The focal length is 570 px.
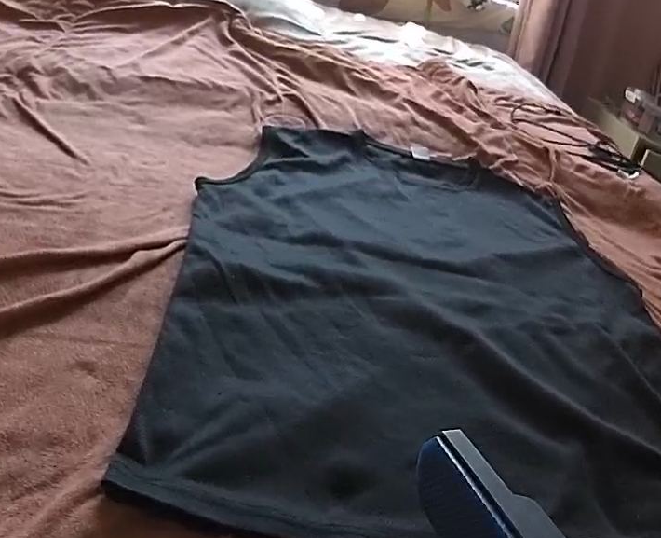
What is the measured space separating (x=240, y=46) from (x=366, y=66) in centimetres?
24.0

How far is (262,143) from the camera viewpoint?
0.661 meters

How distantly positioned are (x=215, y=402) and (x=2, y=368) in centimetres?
12.9

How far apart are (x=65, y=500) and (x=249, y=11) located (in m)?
1.052

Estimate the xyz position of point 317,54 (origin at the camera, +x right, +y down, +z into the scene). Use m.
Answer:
(-0.008, -0.375, 0.964)

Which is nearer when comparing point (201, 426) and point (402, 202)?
point (201, 426)

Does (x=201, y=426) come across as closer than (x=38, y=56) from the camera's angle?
Yes

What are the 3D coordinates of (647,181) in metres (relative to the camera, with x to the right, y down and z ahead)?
(0.576, -0.146, 0.898)

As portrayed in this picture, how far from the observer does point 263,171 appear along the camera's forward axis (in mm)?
606

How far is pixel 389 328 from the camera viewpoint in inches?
16.90

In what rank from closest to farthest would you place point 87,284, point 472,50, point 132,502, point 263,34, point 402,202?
point 132,502 → point 87,284 → point 402,202 → point 263,34 → point 472,50

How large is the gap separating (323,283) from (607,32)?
5.636ft

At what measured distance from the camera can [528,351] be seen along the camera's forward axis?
44.9 cm

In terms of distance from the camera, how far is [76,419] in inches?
11.07

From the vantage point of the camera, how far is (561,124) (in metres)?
1.093

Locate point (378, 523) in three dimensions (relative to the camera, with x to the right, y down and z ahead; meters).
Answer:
(0.031, 0.130, 0.278)

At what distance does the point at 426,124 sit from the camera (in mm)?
841

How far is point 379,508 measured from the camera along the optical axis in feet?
0.948

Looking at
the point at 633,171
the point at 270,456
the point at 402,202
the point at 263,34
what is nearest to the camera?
the point at 270,456

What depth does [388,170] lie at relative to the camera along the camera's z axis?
70.0cm

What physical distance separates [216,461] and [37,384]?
0.113m

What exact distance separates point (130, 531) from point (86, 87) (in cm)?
62.2

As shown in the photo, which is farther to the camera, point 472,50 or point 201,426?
point 472,50
